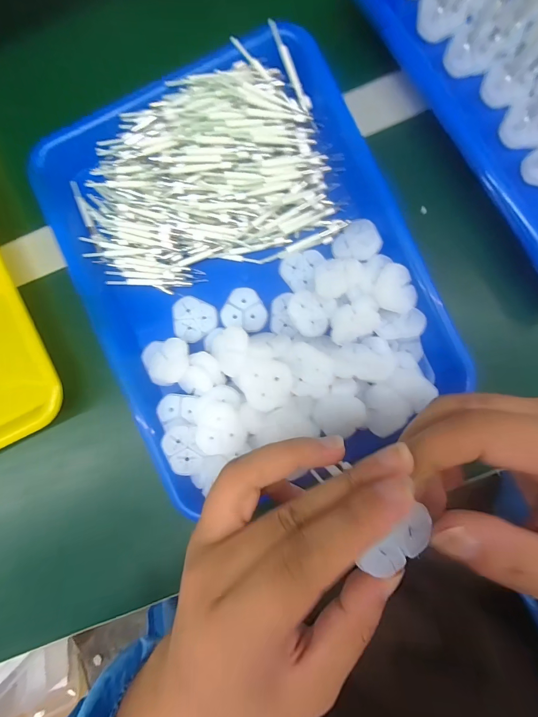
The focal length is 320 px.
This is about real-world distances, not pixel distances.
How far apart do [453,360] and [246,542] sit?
0.200 metres

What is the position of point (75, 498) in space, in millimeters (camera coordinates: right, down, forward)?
(-187, 135, 311)

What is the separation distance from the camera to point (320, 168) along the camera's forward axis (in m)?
0.254

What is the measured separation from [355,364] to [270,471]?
0.374 ft

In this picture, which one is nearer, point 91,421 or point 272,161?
point 272,161

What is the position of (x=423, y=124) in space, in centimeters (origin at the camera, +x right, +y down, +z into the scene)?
(12.8, -19.5, 26.7)

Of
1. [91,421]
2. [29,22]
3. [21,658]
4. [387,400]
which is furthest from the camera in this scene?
[29,22]

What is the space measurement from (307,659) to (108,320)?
251 millimetres

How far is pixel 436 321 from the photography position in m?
0.244

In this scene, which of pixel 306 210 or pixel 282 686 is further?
pixel 306 210

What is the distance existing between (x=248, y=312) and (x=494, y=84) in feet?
0.861

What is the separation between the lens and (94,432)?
298 millimetres

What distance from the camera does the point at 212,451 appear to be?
230 millimetres

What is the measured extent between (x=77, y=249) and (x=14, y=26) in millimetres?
1045

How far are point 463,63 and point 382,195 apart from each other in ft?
0.423

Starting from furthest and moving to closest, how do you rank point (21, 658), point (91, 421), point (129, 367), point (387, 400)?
point (21, 658), point (91, 421), point (129, 367), point (387, 400)

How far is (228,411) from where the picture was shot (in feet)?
0.768

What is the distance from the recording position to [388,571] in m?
0.139

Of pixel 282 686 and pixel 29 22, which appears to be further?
pixel 29 22

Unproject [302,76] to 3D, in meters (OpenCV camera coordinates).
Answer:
(0.027, -0.225, 0.255)

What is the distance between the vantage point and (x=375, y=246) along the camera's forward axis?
0.245 metres

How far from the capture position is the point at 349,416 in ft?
0.751

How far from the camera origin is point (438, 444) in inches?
5.42
